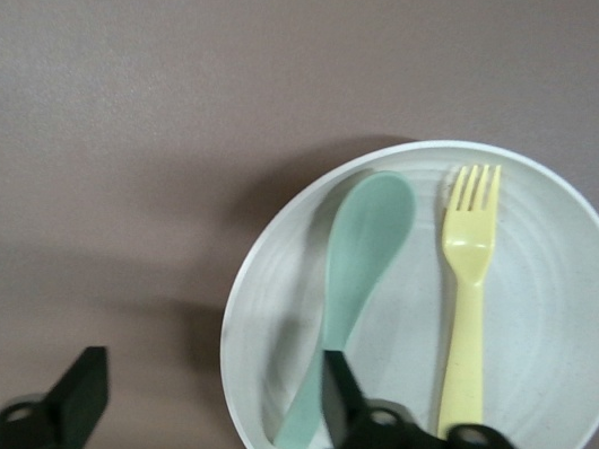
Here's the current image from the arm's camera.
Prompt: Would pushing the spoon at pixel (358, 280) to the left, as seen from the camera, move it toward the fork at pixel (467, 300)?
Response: no

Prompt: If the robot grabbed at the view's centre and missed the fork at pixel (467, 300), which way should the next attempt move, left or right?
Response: right

